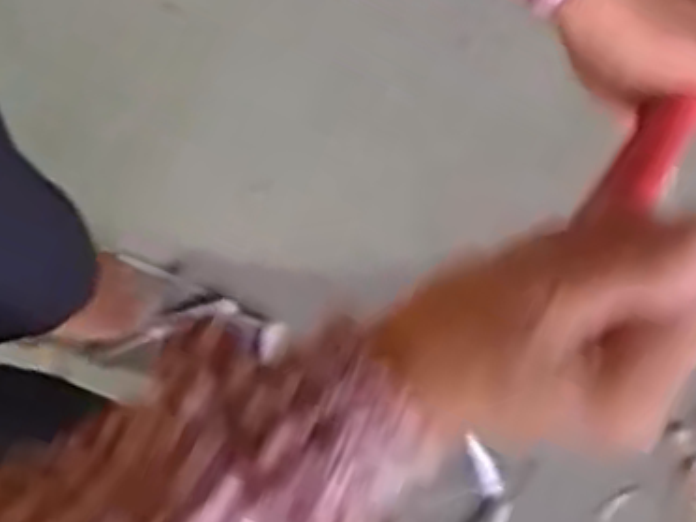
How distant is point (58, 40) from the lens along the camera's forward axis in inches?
47.30

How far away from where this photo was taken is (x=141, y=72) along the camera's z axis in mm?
1207

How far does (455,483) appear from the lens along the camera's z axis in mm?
1134

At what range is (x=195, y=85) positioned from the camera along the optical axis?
3.971ft

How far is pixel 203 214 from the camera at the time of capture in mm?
1179

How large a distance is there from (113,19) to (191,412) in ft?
3.08

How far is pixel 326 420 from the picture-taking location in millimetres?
324

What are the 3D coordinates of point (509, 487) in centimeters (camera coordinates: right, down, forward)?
(15.6, 21.7, 114.0)

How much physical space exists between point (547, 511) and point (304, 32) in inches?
21.06

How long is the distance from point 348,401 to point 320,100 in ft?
2.98

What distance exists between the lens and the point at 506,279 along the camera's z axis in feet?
1.07

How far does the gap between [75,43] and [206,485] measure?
95.3cm

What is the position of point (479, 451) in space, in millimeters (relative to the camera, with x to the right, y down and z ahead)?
(122, 175, 1096)

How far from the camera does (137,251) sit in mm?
1178

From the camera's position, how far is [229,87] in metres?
1.21

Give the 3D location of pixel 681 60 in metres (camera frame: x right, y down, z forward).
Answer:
(0.135, -0.081, 0.465)

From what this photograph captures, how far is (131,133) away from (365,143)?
0.23 meters

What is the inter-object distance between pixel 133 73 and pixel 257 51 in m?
0.12
